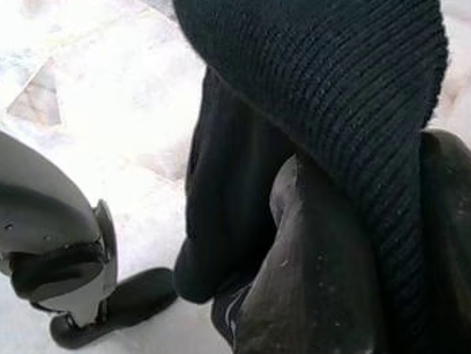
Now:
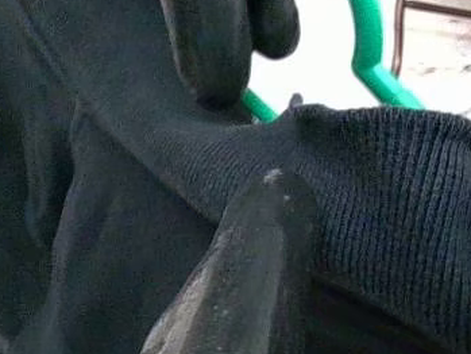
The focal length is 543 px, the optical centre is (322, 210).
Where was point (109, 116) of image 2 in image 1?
moved
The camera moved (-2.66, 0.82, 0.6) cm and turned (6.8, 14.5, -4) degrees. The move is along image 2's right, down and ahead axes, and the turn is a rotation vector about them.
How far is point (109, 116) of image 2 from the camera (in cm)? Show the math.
Same point in image 1: it moved, so can't triangulate
Depth by eye ~ 15.8 cm
